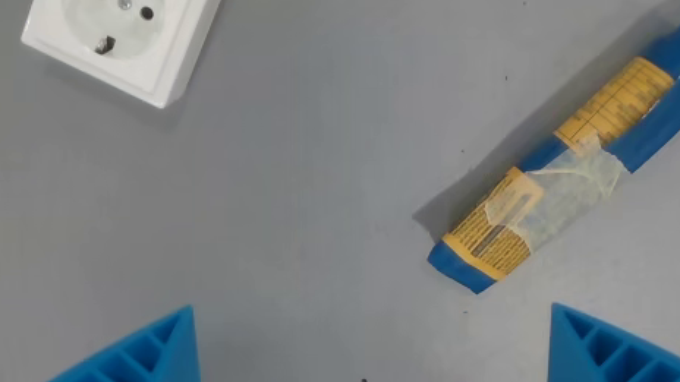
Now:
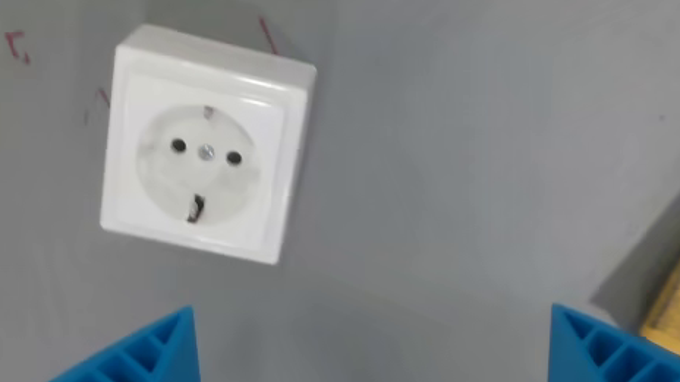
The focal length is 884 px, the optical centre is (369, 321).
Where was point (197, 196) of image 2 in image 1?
[108, 37]
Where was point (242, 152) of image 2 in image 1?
[154, 10]
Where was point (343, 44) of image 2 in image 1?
out of view
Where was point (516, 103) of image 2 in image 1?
[388, 36]
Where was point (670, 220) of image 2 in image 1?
[491, 165]
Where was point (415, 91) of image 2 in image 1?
[309, 4]
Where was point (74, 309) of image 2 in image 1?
out of view
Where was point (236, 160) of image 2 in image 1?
[148, 15]
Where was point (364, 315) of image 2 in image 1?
[231, 187]
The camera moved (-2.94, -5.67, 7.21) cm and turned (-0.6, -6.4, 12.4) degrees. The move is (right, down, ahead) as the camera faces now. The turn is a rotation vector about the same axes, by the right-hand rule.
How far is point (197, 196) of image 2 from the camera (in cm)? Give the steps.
Same point in image 1: (108, 37)
Lens distortion: small
With the camera's turn undone = (108, 37) rotated by (0.6, 6.4, -12.4) degrees = (157, 86)
Shift in y = 86 − 196 = -110 px
Pixels from centre = 86 − 321 = -235 px
Depth = (focal length × move down − pixels from centre × move ahead) / shift = (884 × (-5.67) − (-235) × 7.21) / (-110) = (-5012.28 − (-1694.35)) / (-110) = -3317.93 / (-110) = 30.2 cm
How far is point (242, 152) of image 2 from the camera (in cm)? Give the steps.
Same point in image 1: (154, 10)
Lens distortion: small
With the camera's turn undone = (154, 10) rotated by (0.6, 6.4, -12.4) degrees = (194, 49)
Shift in y = 49 − 152 = -103 px
Pixels from centre = 49 − 321 = -272 px
Depth = (focal length × move down − pixels from centre × move ahead) / shift = (884 × (-5.67) − (-272) × 7.21) / (-103) = (-5012.28 − (-1961.12)) / (-103) = -3051.16 / (-103) = 29.6 cm
